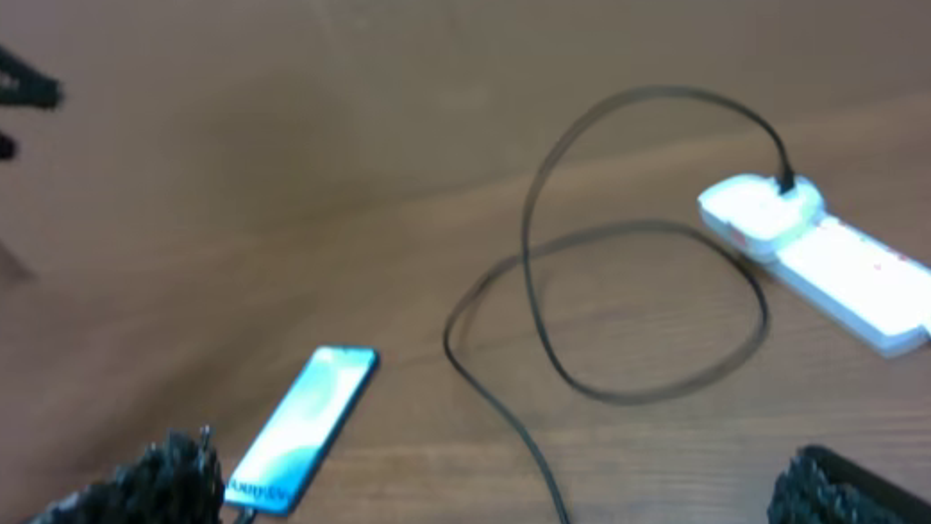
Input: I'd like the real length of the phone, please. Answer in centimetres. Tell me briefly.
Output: close to 15.5 cm
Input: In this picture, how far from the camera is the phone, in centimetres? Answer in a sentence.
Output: It's roughly 45.8 cm from the lens.
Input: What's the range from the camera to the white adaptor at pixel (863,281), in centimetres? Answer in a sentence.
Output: The white adaptor at pixel (863,281) sits about 40.0 cm away.
